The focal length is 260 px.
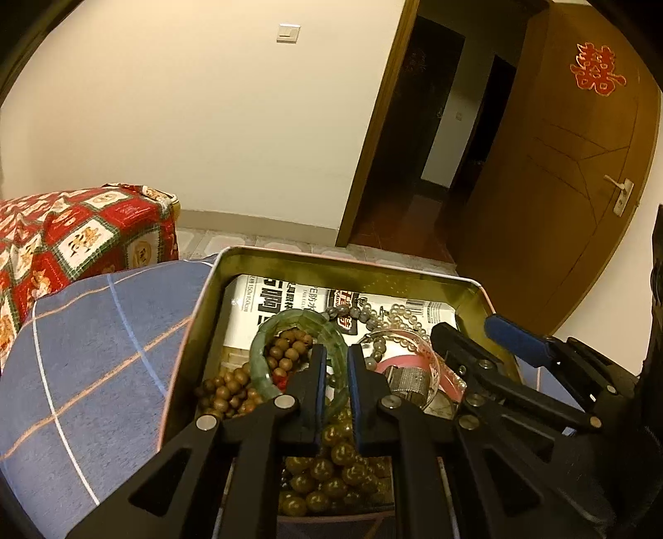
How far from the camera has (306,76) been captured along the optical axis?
79.1 cm

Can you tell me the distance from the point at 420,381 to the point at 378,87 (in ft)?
3.77

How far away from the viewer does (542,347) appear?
0.11m

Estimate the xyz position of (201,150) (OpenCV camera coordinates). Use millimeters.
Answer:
(-625, -638, 961)

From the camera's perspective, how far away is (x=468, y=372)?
9.6 cm

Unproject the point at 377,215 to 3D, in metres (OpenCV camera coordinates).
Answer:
(0.318, -0.512, 1.806)

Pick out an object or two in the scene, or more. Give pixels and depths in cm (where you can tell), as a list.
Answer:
- open wooden door (559, 207)
- blue checked cloth (103, 353)
- metal tin (352, 266): 17.4 cm
- red patterned bedspread (63, 236)
- green jade bracelet (269, 331)

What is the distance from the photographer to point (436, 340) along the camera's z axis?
0.14 metres

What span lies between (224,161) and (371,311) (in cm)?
116.0

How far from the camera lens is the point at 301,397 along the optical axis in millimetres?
84

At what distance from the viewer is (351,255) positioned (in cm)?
135.5

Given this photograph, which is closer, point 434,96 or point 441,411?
point 441,411

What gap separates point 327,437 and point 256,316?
0.321 feet

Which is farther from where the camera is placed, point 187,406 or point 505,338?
point 505,338

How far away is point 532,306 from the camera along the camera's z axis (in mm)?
880

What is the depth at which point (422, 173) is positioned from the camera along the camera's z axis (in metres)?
2.66

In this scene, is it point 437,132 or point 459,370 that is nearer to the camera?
point 459,370

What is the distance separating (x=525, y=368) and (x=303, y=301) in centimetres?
21.7
